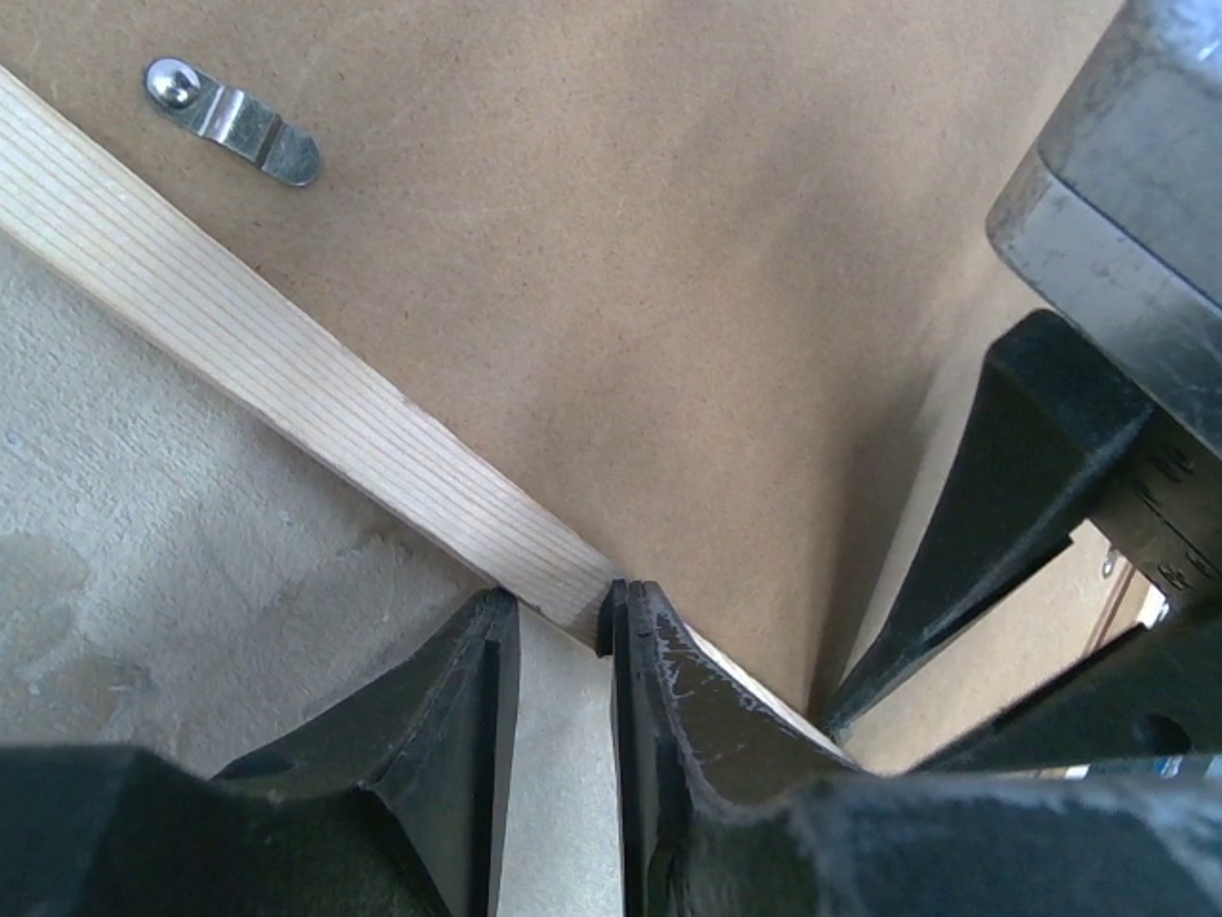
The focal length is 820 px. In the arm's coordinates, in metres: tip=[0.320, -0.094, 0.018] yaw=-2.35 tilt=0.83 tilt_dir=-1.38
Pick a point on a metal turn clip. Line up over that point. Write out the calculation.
Metal turn clip: at (209, 106)
Going straight down, the gripper lands at: (565, 603)
Gap right in the image ≈ -0.053 m
Gap up in the image ≈ 0.078 m
Image right, in the arm's axes = (cos(yaw), sin(yaw)) = (cos(-2.35), sin(-2.35)) = (-0.703, -0.711)
Image up, in the arm's axes = (-sin(yaw), cos(yaw)) = (0.711, -0.703)
Move = gap right × image right + gap up × image up = -0.053 × (-0.703, -0.711) + 0.078 × (0.711, -0.703) = (0.093, -0.017) m
Goal = tip + move = (0.320, -0.094) + (0.093, -0.017) = (0.413, -0.111) m
Length of the move = √(0.093² + (-0.017)²) = 0.095 m
Lined up before moving (within 0.02 m)? 0.095 ≥ 0.02, so no
